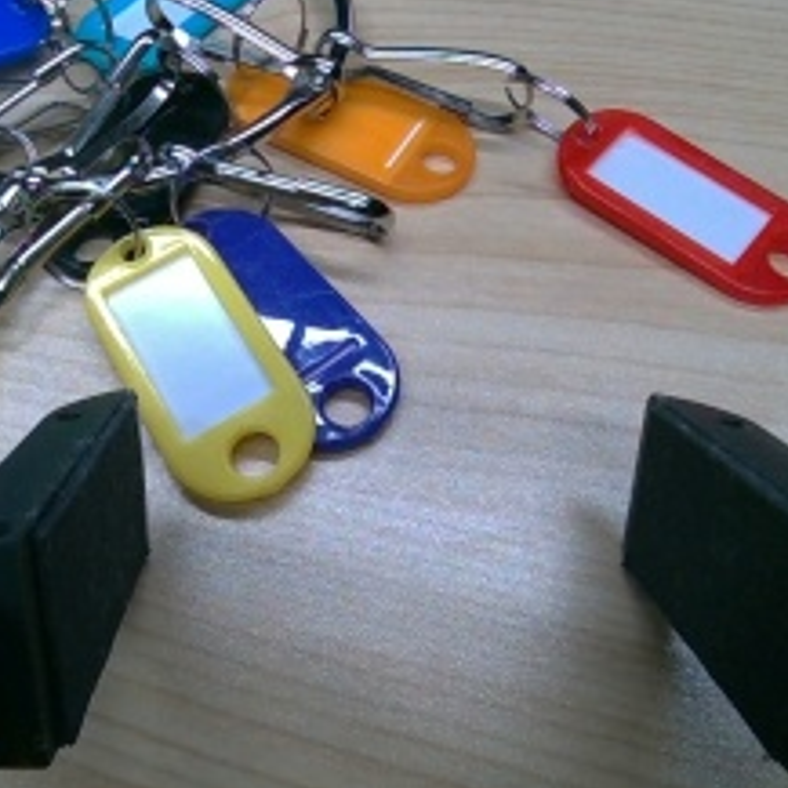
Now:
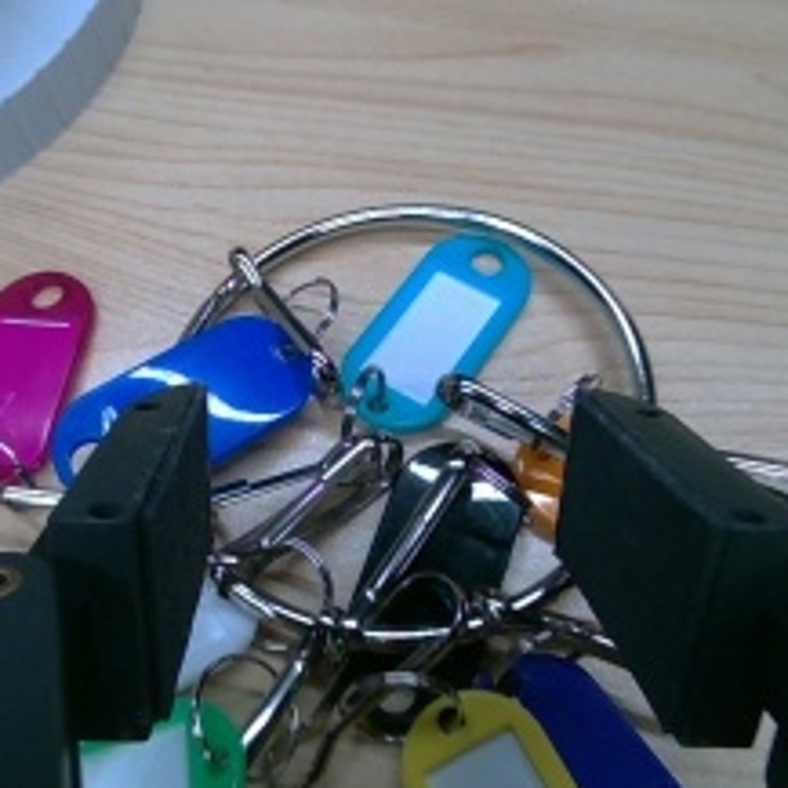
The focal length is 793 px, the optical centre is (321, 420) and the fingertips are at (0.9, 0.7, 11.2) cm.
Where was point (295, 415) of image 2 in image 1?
[25, 53]
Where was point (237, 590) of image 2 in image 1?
out of view
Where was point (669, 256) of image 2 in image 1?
out of view
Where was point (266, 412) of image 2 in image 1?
out of view
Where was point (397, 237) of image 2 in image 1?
out of view
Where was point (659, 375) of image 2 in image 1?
[359, 0]
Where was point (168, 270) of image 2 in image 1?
out of view
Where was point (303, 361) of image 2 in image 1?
[38, 11]
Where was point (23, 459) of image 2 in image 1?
out of view
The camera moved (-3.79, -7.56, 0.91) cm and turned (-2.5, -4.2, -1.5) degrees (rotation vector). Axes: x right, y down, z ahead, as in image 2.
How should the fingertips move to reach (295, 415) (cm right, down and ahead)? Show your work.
Match in image 1: (25, 53)
Lens distortion: small
Corrected for the turn = (25, 53) rotated by (2.5, 4.2, 1.5) degrees = (94, 13)
Shift in y = 13 - 415 = -402 px
Pixels from centre = 13 - 420 = -407 px
Depth = (focal length * move down - pixels from centre * move ahead) / shift = (793 * (-7.56) - (-407) * 0.91) / (-402) = (-5995.08 - (-370.37)) / (-402) = -5624.71 / (-402) = 14.0 cm
Right of the camera = (x - centre x) * depth / focal length = (295 - 321) * 14.0 / 793 = -0.5 cm
Down from the camera = (y - centre y) * depth / focal length = (415 - 420) * 14.0 / 793 = -0.1 cm
From the fingertips = (right, down, depth) - fingertips = (-0.5, -0.1, 14.0) - (0.9, 0.7, 11.2) = (-1.4, -0.8, 2.8) cm
Between the fingers? no
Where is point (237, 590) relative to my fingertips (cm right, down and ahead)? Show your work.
Match in image 1: out of view, so can't triangulate
Estimated depth ~ 12.3 cm
Right of the camera = (x - centre x) * depth / focal length = (237 - 321) * 12.3 / 793 = -1.3 cm
Down from the camera = (y - centre y) * depth / focal length = (590 - 420) * 12.3 / 793 = 2.6 cm
From the fingertips = (right, down, depth) - fingertips = (-1.3, 2.6, 12.3) - (0.9, 0.7, 11.2) = (-2.2, 1.9, 1.1) cm
Between the fingers? no
